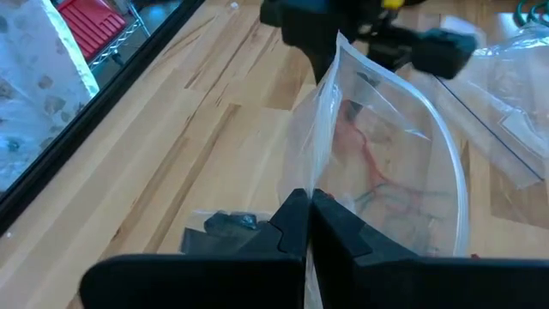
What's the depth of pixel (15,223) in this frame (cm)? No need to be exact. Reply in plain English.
Somewhere near 33 centimeters.
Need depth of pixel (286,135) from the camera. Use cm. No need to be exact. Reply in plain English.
Its depth is about 34 centimeters.
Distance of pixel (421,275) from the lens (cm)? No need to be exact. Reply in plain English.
Close to 3 centimeters.
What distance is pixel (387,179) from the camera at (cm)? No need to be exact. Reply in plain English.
28 centimeters.
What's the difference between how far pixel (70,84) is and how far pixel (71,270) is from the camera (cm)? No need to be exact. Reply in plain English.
Approximately 84 centimeters.
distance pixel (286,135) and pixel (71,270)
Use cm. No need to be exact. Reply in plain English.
I'd say 27 centimeters.
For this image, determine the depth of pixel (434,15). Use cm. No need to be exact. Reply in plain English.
That's 41 centimeters.
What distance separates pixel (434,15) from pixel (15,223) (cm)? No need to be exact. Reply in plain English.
It comes to 63 centimeters.
